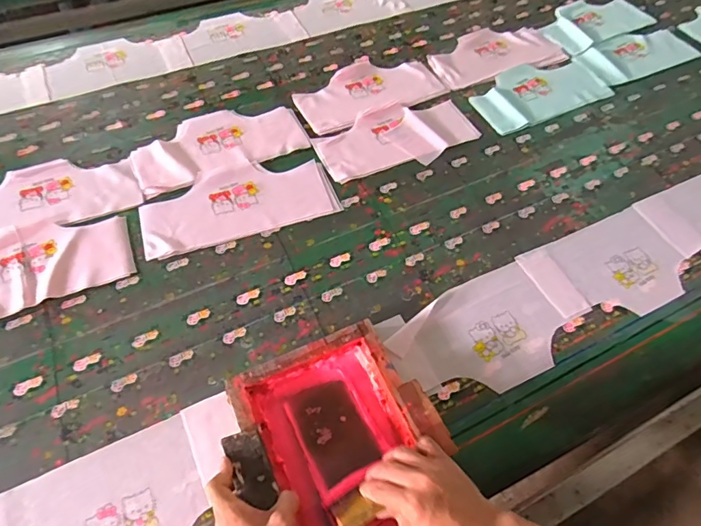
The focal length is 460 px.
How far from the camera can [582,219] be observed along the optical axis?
2.573ft

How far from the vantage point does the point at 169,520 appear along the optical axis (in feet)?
1.718

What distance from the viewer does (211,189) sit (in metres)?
0.792

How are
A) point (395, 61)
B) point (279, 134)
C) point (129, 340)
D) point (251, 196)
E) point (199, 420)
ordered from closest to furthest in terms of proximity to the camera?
point (199, 420) → point (129, 340) → point (251, 196) → point (279, 134) → point (395, 61)

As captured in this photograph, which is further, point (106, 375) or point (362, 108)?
point (362, 108)

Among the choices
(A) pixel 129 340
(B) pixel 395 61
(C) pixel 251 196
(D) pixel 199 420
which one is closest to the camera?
(D) pixel 199 420

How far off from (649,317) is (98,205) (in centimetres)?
89.0

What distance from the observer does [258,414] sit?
58.4 cm

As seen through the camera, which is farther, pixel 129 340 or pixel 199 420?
pixel 129 340

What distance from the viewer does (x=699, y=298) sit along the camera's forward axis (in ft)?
2.308

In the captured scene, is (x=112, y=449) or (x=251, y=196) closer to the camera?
(x=112, y=449)

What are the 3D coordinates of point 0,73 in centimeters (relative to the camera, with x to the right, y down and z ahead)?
(-73.7, -39.9, 96.3)

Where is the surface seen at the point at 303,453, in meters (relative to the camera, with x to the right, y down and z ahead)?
(-0.059, 0.239, 0.573)

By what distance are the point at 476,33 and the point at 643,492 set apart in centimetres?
132.7

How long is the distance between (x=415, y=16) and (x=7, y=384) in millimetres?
1127

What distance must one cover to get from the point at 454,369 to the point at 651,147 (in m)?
0.634

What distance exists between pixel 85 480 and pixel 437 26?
113.6 cm

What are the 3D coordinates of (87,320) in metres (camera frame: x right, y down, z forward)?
(-0.378, 0.083, 0.658)

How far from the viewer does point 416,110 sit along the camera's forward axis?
3.054 ft

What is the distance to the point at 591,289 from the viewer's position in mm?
711

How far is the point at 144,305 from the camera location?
0.679m

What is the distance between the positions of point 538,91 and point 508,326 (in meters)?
0.575

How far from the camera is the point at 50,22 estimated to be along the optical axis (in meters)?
1.140
